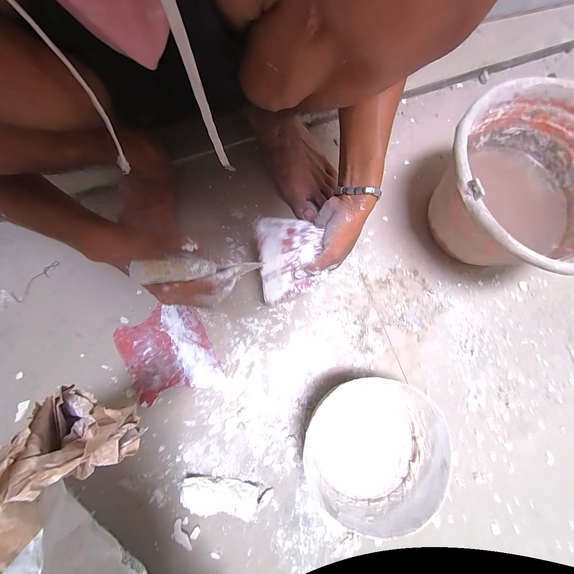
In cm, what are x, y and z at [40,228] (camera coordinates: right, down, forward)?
(-25.9, -6.1, 27.1)

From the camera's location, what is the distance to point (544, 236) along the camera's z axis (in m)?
0.399

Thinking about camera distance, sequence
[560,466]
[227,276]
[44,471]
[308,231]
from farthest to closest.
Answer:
[560,466] → [308,231] → [227,276] → [44,471]

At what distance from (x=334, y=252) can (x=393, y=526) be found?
0.355m

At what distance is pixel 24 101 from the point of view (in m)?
0.158

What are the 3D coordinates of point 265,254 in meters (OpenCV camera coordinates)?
(-0.030, -0.045, 0.354)

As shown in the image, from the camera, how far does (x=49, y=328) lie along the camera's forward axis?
41.7 cm

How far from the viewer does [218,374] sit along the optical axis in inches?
16.08

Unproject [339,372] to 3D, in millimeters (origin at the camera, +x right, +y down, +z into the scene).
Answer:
(85, 138, 415)

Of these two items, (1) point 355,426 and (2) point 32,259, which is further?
(2) point 32,259

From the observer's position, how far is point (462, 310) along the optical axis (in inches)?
17.18

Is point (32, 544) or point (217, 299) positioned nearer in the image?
point (32, 544)

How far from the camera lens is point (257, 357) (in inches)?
16.39

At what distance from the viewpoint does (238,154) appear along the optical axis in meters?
0.478

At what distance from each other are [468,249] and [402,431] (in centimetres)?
29.5

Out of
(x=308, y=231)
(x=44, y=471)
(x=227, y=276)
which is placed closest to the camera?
(x=44, y=471)

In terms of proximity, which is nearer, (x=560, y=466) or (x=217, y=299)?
(x=217, y=299)

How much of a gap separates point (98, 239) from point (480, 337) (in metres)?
0.565

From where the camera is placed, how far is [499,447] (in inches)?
15.76

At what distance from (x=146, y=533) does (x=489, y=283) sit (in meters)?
0.659

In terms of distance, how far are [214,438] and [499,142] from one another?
2.090ft

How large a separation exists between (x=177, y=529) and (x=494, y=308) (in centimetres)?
60.0

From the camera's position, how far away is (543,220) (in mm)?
406
